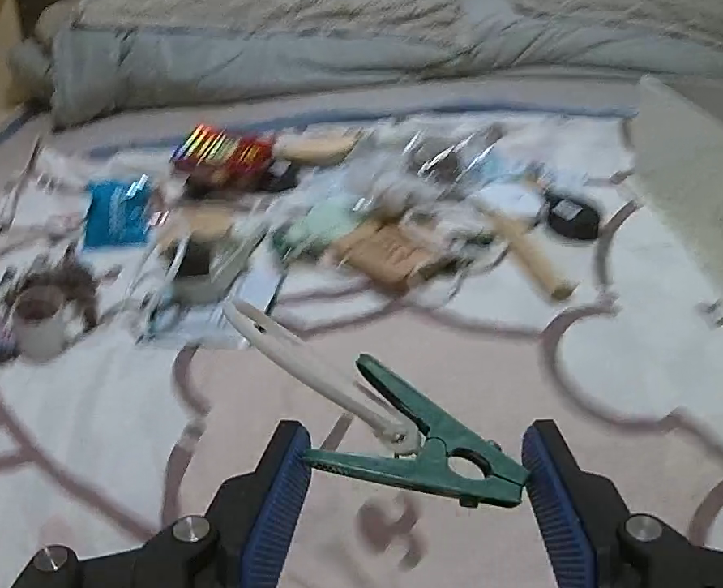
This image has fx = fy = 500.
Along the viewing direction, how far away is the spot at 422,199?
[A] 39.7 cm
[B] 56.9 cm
[A]
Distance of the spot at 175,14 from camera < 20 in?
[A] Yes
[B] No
[B]
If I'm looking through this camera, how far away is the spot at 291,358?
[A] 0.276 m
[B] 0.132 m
[B]
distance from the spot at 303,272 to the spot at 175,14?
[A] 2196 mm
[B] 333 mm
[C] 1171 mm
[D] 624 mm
[D]
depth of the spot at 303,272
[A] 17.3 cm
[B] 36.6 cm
[B]
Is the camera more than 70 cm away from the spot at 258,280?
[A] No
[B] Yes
[A]
